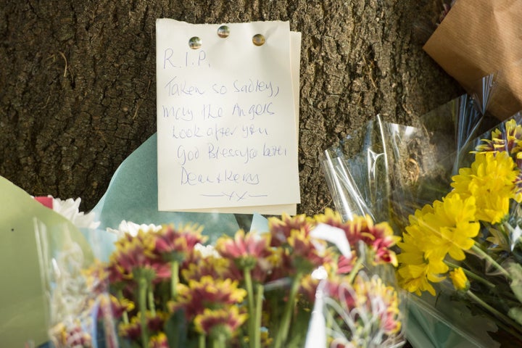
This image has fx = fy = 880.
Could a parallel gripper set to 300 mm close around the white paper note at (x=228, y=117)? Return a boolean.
true

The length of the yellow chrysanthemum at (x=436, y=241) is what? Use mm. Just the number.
102

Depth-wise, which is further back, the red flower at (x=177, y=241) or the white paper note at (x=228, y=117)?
white paper note

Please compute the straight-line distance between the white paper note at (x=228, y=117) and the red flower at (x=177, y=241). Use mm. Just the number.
266

